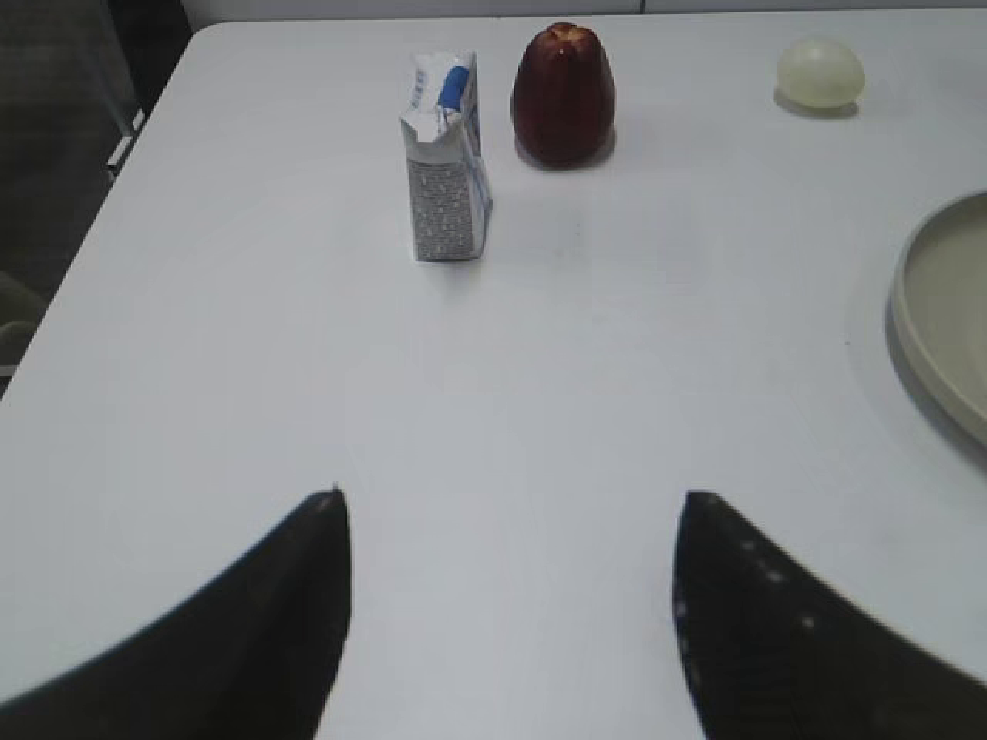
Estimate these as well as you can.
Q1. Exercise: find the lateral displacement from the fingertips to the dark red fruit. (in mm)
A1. 36 to the right

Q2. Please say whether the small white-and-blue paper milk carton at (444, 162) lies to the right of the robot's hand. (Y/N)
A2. N.

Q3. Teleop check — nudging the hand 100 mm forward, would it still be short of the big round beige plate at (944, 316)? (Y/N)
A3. Y.

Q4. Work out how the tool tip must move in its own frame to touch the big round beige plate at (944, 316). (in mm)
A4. 232 to the right, 53 down, 285 forward

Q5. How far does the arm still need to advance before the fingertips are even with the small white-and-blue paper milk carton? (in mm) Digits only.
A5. 304

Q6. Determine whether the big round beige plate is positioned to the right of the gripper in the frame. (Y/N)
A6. Y.

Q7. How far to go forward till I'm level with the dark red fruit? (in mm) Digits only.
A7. 396

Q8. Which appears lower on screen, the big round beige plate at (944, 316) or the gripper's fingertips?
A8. The gripper's fingertips.

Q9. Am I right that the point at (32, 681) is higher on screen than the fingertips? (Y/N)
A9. N.

